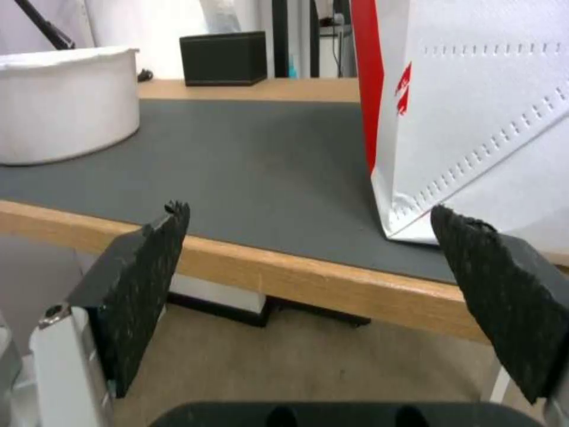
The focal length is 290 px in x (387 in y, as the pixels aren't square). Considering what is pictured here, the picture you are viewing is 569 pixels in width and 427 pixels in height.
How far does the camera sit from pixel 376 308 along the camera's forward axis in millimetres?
215

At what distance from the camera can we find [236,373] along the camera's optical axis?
3.510 feet

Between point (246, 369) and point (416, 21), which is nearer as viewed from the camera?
point (416, 21)

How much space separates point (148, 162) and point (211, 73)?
454 millimetres

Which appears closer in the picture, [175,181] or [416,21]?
[416,21]

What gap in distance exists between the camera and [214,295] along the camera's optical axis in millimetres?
1275

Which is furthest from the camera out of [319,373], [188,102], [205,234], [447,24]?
[319,373]

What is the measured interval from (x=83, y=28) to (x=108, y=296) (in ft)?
3.831

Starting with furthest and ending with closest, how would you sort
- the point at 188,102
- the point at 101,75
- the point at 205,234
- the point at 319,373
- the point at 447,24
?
1. the point at 319,373
2. the point at 188,102
3. the point at 101,75
4. the point at 205,234
5. the point at 447,24

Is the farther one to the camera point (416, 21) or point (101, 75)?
point (101, 75)

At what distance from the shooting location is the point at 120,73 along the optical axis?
1.288 feet

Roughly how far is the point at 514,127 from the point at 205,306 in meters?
1.274

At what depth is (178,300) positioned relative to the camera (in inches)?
52.68

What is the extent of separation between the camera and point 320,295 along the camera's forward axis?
0.740 ft

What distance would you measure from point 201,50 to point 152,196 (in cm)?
54.6

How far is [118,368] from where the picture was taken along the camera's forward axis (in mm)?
74

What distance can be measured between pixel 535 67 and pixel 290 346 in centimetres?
107.9

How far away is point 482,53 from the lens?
17.0 centimetres

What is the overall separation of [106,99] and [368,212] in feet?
1.161

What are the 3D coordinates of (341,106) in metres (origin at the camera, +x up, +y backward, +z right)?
(0.147, -0.528, 0.104)

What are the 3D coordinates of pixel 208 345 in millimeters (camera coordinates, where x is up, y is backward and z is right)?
(-402, -1170, -309)

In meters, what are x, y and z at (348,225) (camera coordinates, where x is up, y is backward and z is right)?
(-0.008, -0.248, 0.055)

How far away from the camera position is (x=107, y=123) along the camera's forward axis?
0.392 meters
